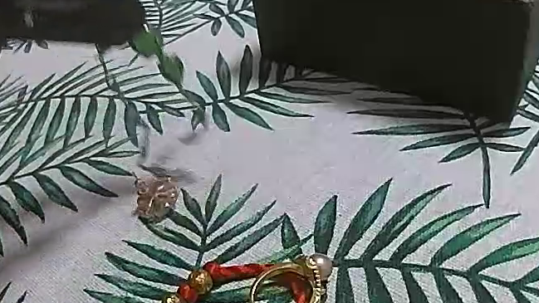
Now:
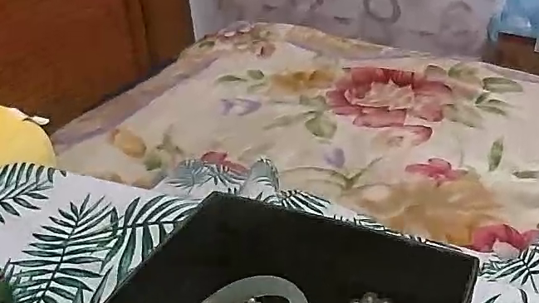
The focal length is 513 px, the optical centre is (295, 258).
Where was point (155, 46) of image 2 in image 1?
out of view
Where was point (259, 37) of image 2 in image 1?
out of view
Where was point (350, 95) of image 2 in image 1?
out of view
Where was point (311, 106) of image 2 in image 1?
out of view
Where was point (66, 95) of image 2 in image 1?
out of view
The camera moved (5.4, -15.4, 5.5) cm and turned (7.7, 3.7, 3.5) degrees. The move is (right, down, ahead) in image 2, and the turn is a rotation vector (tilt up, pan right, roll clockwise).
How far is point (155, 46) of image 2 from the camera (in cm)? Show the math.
In image 1: out of view, so can't triangulate
Depth ≈ 130.0 cm
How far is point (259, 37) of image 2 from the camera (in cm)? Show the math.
In image 1: out of view, so can't triangulate
Depth ≈ 128.4 cm
